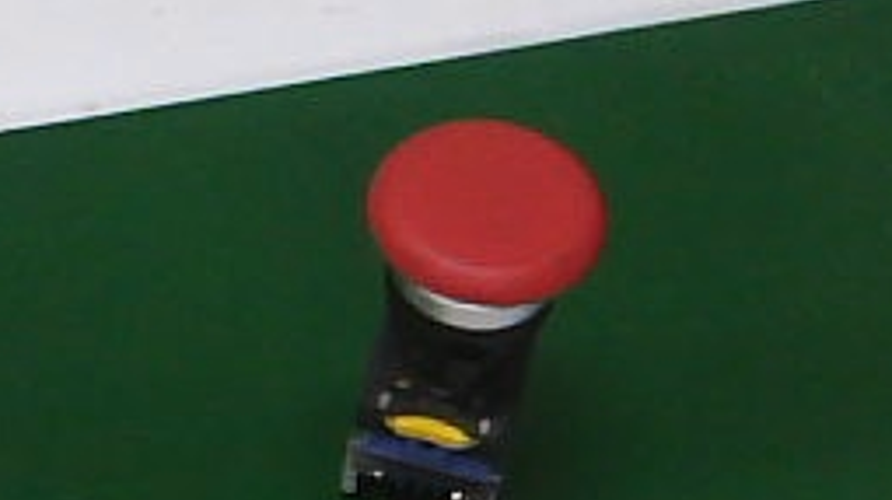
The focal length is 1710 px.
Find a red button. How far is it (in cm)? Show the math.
Pixel: (491, 215)
Edge pixels: (369, 211), (606, 211)
Span in pixels = 606 - 369 = 237 px
Actual span ≈ 3.6 cm
Depth = focal length · actual span / span in pixels = 1710 · 3.6 / 237 = 26.0 cm
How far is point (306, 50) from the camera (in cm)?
49.9
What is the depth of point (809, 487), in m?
0.339
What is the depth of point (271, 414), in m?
0.346
